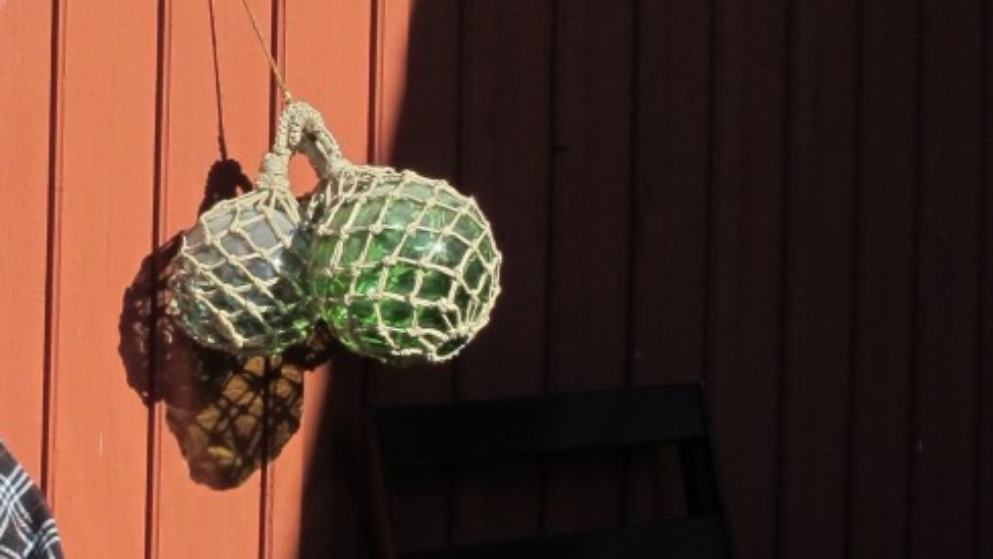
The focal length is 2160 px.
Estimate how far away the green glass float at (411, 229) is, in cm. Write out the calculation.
Edges: (313, 124), (448, 362)
Actual size ≈ 32.2 cm
Size in the image = √((448 − 313)² + (362 − 124)²) = 274 px
Distance from the camera = focal length × actual size / size in the image = 2160 × 32.2 / 274 = 253.8 cm
